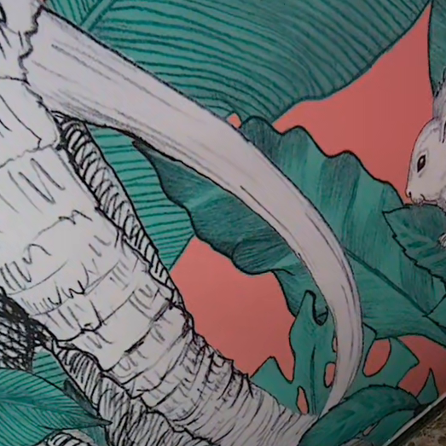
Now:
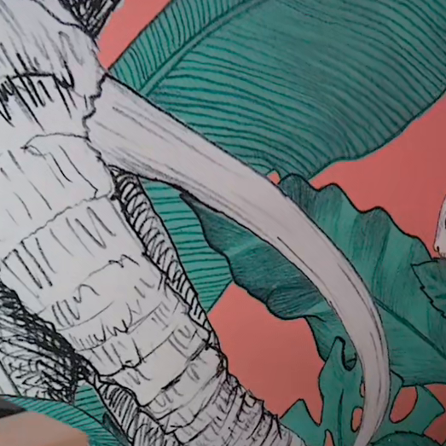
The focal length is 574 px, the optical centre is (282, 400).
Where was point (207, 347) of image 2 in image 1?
[171, 306]
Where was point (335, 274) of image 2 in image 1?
[303, 224]
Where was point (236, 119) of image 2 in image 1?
[190, 56]
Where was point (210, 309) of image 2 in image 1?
[172, 265]
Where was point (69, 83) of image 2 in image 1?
[0, 18]
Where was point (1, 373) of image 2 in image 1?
out of view
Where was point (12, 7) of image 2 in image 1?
out of view
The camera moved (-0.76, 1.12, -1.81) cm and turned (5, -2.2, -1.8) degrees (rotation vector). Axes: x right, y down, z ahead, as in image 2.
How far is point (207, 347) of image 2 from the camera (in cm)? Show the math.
Match in image 1: (171, 306)
Lens distortion: small, but non-square pixels can throw off triangulation
Depth ≈ 57.8 cm
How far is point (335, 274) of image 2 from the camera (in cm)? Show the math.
Match in image 1: (303, 224)
Lens distortion: small, but non-square pixels can throw off triangulation
Depth ≈ 59.8 cm
